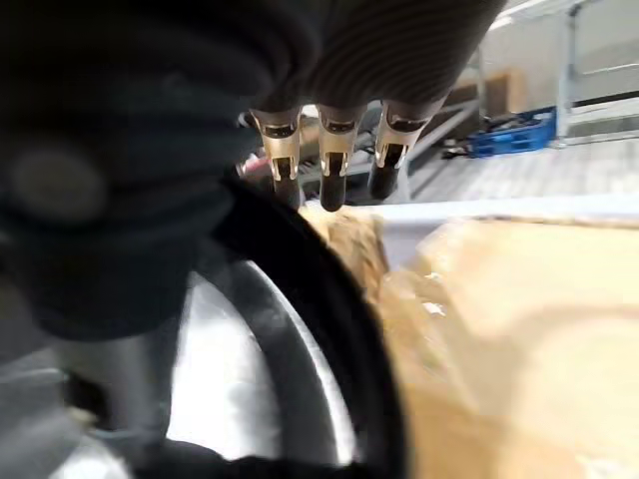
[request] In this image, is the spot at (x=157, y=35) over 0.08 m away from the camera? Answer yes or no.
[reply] No.
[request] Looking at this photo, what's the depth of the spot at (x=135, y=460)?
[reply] The camera is 10.0 cm from the spot at (x=135, y=460).
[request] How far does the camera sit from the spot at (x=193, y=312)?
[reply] 10.3 cm or so.
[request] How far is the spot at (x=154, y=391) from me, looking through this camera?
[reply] Approximately 7.6 cm.
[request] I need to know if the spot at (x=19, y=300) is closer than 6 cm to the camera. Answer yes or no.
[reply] No.
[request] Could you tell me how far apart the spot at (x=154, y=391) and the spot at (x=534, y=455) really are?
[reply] 16.7 cm or so.
